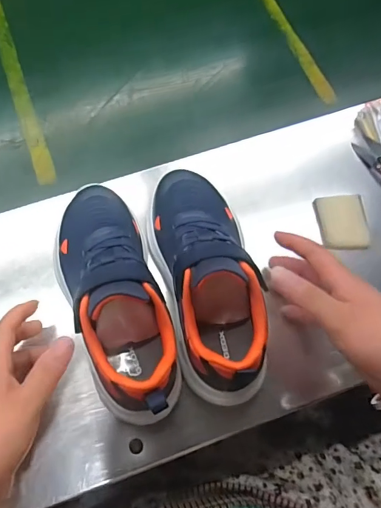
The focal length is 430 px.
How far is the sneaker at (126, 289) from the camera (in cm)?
35.4
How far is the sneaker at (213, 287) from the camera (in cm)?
36.1
